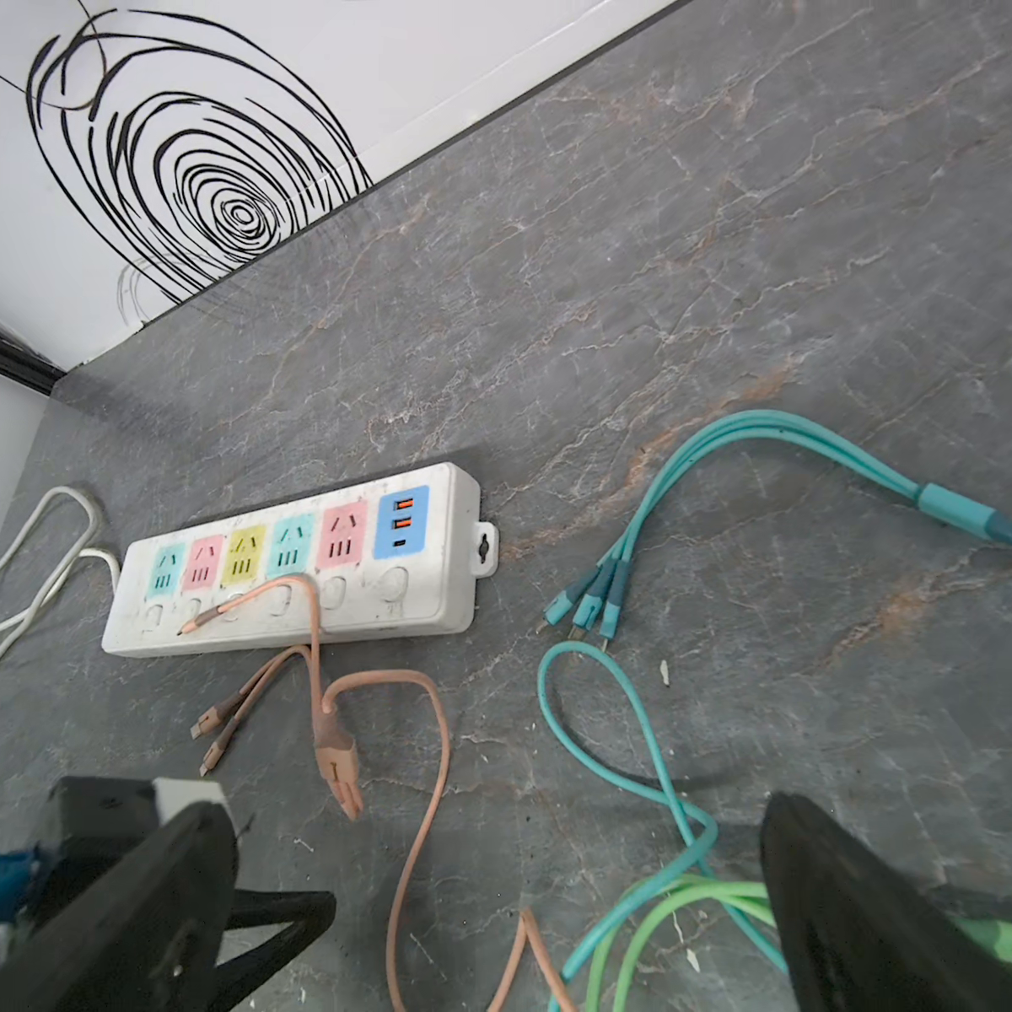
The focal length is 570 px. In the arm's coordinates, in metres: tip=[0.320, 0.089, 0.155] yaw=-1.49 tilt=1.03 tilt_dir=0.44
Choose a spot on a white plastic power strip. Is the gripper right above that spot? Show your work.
White plastic power strip: at (405, 604)
Going straight down, the gripper lands at: (696, 813)
Offset right in the picture ≈ -0.117 m
Offset up in the picture ≈ 0.084 m
Picture right, in the arm's axes = (cos(yaw), sin(yaw)) = (cos(-1.49), sin(-1.49)) = (0.081, -0.997)
Picture up, in the arm's axes = (-sin(yaw), cos(yaw)) = (0.997, 0.081)
Move = offset right × picture right + offset up × picture up = -0.117 × (0.081, -0.997) + 0.084 × (0.997, 0.081) = (0.074, 0.123) m
Goal = tip + move = (0.320, 0.089) + (0.074, 0.123) = (0.394, 0.212) m
Distance to move = √(0.074² + 0.123²) = 0.144 m
Lined up (within 0.02 m)? 0.144 ≥ 0.02, so no
